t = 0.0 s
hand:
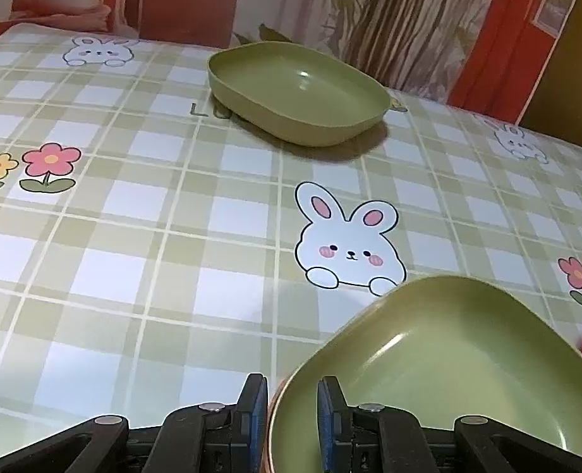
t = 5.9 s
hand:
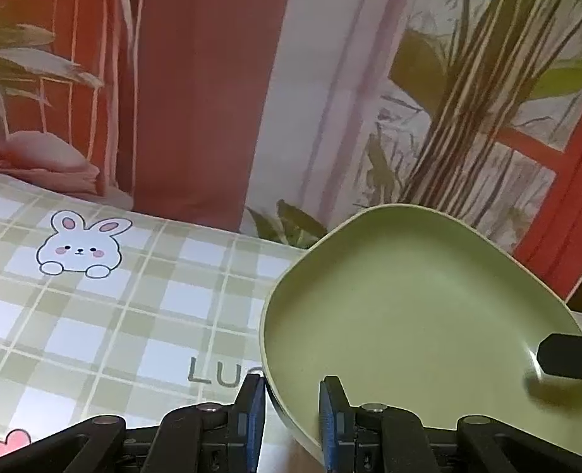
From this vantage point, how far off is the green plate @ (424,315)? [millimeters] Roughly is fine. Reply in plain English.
Somewhere near 209 millimeters.

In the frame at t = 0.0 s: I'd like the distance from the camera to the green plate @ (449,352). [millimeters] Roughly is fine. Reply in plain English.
It's 208 millimeters away.

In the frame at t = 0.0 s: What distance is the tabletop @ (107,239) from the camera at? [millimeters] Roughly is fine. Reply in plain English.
About 260 millimeters.

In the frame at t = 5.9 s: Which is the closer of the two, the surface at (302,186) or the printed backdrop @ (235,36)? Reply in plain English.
The printed backdrop @ (235,36), I think.

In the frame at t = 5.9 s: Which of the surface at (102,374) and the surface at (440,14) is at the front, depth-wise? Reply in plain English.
The surface at (102,374) is nearer the lens.

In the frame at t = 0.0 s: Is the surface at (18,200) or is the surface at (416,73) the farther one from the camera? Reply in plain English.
The more distant is the surface at (416,73).

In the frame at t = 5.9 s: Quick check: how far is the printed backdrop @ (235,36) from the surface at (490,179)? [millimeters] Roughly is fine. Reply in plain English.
~268 millimeters

